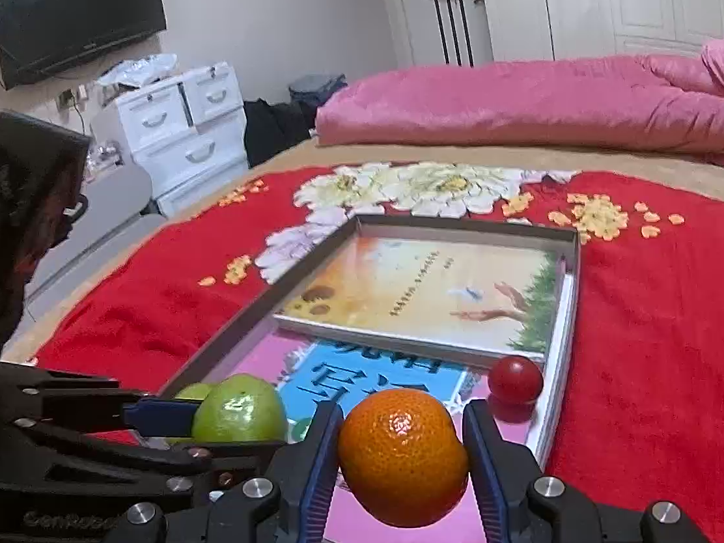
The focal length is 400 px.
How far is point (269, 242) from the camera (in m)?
0.431
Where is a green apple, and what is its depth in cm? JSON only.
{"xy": [245, 409], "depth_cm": 15.5}
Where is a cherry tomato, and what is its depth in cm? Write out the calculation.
Pixel: (515, 379)
Edges: (488, 380), (543, 380)
Span in the image = 543 - 488 = 55 px
Physical span ~ 3.1 cm
Distance from the camera = focal length * physical span / span in the image = 400 * 3.1 / 55 = 22.5 cm
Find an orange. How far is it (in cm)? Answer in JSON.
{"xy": [400, 453], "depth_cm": 9.9}
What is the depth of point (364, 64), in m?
2.656
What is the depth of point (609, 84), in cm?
58.8
